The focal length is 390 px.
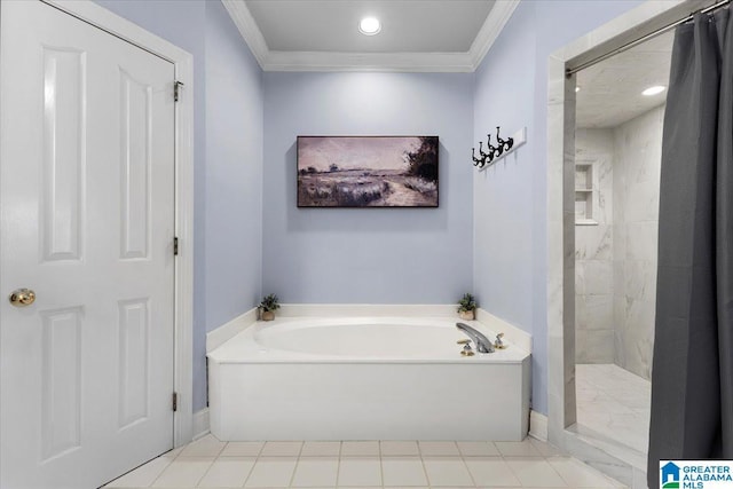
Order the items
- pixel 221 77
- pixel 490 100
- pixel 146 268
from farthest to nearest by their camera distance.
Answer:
pixel 490 100 > pixel 221 77 > pixel 146 268

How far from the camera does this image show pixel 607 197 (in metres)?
3.53

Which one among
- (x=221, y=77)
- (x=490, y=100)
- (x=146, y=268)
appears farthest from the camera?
(x=490, y=100)

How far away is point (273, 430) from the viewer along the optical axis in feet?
6.84

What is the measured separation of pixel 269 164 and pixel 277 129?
283mm

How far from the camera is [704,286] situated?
4.48ft

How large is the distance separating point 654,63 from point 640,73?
0.44 ft

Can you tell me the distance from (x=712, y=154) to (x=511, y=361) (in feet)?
4.15

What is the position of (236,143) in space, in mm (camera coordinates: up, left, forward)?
(671, 866, 2590)

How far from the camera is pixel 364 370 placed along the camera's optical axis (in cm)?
210

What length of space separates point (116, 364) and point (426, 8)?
2.68 metres

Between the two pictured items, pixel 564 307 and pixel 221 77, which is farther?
pixel 221 77

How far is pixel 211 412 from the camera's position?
84.5 inches

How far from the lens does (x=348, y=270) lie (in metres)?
3.13

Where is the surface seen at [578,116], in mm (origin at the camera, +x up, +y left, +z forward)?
(1081, -1791, 3277)

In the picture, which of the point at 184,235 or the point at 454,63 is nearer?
the point at 184,235

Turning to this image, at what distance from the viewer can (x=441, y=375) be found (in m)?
2.09

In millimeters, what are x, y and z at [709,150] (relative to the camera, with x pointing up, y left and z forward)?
(327, -1196, 1355)

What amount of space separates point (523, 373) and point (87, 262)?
218 cm

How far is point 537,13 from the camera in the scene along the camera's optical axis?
212cm

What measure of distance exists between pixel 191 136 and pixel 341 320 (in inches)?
65.5

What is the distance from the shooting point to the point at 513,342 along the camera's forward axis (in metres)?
2.34
